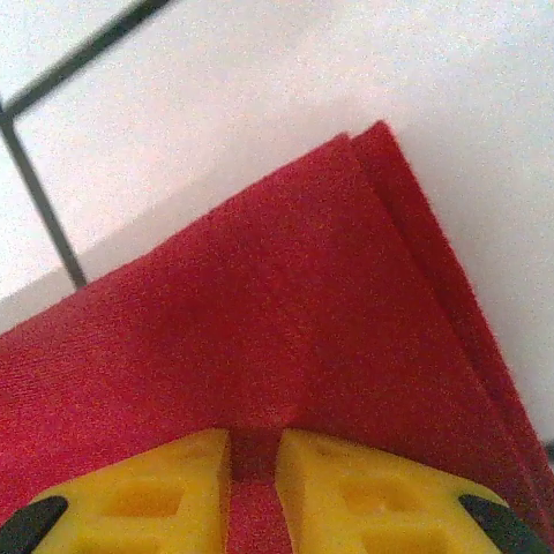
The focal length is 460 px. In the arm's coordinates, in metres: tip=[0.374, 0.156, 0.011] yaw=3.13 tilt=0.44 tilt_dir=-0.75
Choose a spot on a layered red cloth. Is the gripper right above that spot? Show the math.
Layered red cloth: at (266, 322)
Going straight down, the gripper lands at: (262, 450)
Gap right in the image ≈ 0.003 m
Gap up in the image ≈ 0.028 m
Image right, in the arm's axes = (cos(yaw), sin(yaw)) = (cos(3.13), sin(3.13)) = (-1.000, 0.012)
Image up, in the arm's axes = (-sin(yaw), cos(yaw)) = (-0.012, -1.000)
Move = gap right · image right + gap up · image up = 0.003 · (-1.000, 0.012) + 0.028 · (-0.012, -1.000) = (-0.003, -0.028) m
Target = tip + move = (0.374, 0.156) + (-0.003, -0.028) = (0.371, 0.128) m
Distance to move = √((-0.003)² + (-0.028)²) = 0.028 m
Lined up (within 0.02 m)? 0.028 ≥ 0.02, so no
